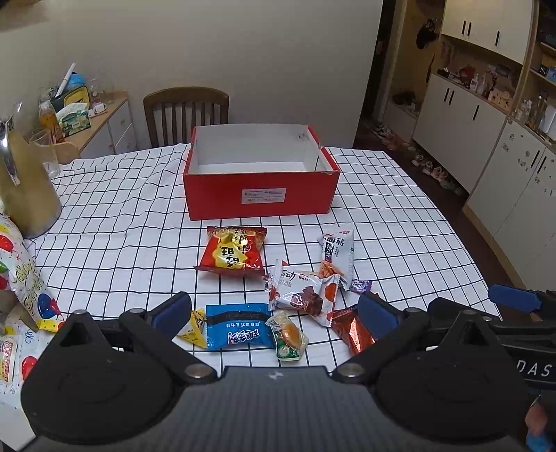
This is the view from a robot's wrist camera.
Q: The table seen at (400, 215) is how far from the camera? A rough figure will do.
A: 55 cm
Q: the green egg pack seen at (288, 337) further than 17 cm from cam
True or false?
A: true
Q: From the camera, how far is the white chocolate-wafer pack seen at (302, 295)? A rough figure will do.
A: 35 cm
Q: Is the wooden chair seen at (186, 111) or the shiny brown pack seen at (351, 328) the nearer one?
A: the shiny brown pack
